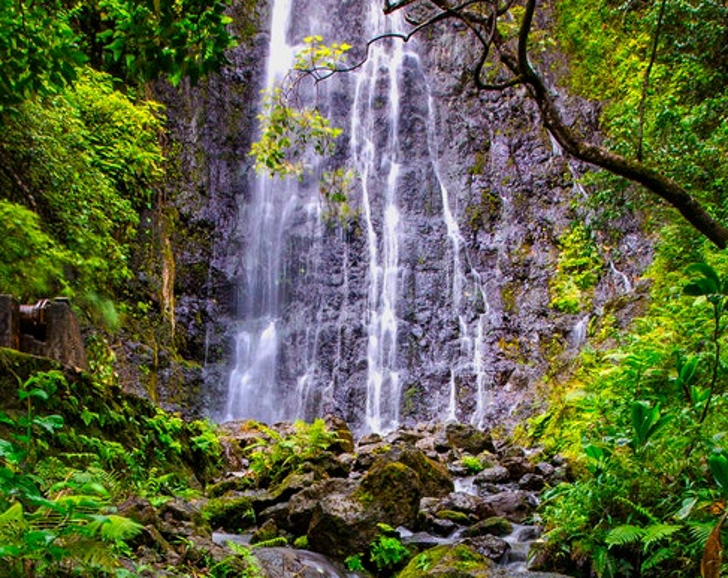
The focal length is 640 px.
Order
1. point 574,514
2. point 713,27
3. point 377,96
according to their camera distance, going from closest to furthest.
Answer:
point 574,514, point 713,27, point 377,96

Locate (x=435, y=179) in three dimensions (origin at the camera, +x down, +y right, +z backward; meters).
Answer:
(-3.30, 2.18, -19.81)

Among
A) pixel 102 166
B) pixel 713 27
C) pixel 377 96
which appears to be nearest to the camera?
pixel 102 166

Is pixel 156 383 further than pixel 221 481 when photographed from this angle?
Yes

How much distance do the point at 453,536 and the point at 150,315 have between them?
35.8ft

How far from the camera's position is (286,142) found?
6254 mm

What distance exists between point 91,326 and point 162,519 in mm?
6654

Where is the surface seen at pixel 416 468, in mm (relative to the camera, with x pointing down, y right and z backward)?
(2157, 628, -7526)

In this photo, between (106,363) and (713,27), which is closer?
(106,363)

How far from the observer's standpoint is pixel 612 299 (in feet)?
43.2

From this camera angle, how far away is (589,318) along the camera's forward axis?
13.7m

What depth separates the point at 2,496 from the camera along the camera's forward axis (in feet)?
7.46

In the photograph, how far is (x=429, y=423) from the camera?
593 inches

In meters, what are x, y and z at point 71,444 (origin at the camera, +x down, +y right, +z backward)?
(1.12, -2.12, -4.48)

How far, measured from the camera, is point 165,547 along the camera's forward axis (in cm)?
337

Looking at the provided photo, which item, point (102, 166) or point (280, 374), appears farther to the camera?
point (280, 374)

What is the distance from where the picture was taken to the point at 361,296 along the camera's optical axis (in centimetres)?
1866

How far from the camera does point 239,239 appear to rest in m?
19.9

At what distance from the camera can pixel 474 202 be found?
1877 centimetres

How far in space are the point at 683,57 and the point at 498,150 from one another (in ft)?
21.9

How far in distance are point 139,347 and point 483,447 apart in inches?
295

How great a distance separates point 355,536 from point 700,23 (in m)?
11.5

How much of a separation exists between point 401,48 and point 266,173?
6414 mm
